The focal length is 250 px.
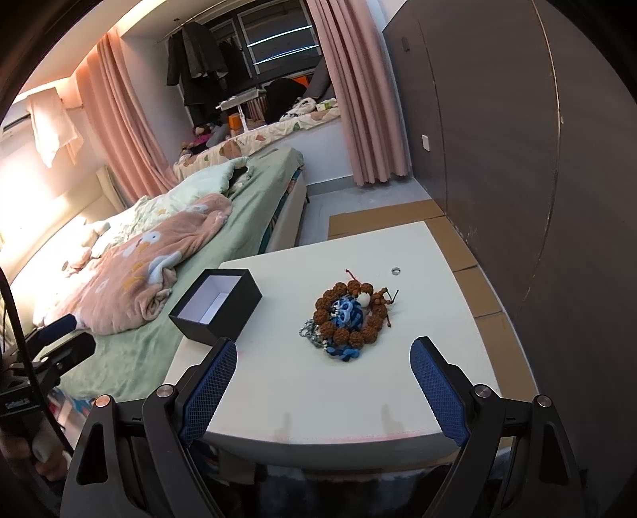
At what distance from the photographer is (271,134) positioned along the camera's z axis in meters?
1.58

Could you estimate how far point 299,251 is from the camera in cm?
47.5

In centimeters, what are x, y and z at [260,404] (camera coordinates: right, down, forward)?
(-7.0, 14.8, 24.7)

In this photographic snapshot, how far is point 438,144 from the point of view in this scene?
1.00 metres

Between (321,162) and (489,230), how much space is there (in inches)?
53.04

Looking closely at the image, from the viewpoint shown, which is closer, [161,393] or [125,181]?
[161,393]

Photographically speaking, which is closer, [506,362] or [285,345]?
[285,345]

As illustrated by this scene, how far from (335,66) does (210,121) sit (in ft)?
4.95

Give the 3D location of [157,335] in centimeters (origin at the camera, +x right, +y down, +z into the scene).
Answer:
(-32.2, 11.9, 38.9)

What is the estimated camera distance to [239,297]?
34.6 cm

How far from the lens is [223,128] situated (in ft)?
6.58

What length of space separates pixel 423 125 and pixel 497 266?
2.982ft

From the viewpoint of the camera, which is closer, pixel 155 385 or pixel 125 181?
pixel 155 385

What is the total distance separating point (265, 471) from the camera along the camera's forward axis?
504 millimetres

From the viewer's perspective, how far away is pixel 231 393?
26.6 centimetres

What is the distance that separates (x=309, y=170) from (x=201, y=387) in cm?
189.1

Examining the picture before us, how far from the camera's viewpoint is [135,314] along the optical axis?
16.36 inches
